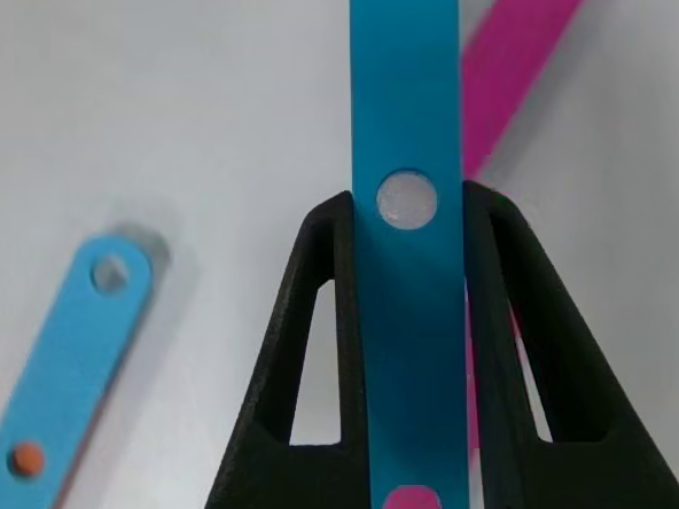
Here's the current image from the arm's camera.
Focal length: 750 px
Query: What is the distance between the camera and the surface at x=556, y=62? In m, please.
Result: 0.199 m
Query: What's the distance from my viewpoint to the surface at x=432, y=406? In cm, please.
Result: 12.6 cm
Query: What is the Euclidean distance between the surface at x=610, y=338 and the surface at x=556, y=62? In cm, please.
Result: 7.5 cm
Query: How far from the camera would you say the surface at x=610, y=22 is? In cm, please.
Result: 19.9 cm
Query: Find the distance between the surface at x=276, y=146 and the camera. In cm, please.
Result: 19.8 cm
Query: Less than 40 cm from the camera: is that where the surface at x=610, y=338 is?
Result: yes
